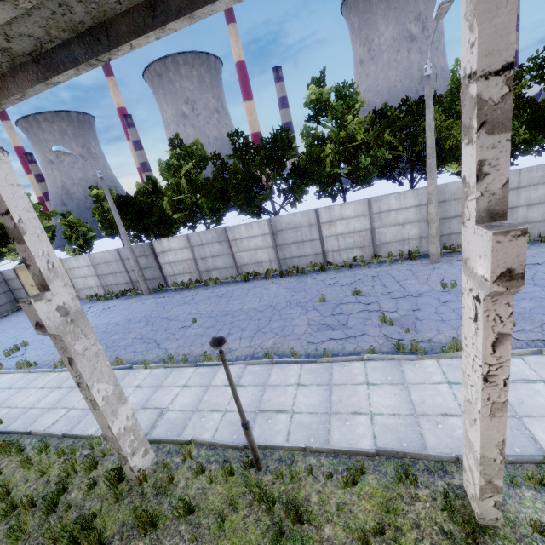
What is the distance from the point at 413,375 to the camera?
7.54 metres

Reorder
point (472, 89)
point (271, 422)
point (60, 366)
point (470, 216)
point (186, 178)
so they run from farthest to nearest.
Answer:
point (186, 178) → point (60, 366) → point (271, 422) → point (470, 216) → point (472, 89)

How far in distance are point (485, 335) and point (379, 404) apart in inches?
176

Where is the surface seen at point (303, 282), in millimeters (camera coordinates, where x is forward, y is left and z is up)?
(15859, -1809, -570)

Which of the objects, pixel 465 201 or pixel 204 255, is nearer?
pixel 465 201

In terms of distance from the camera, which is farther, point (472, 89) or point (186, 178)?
point (186, 178)

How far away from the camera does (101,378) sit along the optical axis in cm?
573

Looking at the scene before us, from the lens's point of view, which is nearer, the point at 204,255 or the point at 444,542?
the point at 444,542

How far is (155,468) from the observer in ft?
21.8

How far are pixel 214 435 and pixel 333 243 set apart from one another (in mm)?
12653

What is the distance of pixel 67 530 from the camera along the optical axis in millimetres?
5258

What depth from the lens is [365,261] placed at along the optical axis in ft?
52.3

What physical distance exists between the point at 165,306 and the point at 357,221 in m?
12.9

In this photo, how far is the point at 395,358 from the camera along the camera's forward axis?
27.0 feet

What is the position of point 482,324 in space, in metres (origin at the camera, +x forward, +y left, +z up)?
(3.26, -2.51, -0.62)

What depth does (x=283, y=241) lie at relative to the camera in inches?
692

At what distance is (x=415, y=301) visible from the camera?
1117 centimetres

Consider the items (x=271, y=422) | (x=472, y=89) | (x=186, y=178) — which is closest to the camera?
(x=472, y=89)

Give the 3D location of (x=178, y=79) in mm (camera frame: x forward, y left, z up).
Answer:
(77312, 26697, 54723)

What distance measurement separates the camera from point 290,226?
1712cm

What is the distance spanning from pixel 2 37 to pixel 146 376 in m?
10.0

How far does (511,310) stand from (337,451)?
4.66 metres

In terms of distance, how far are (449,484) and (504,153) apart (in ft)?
18.4
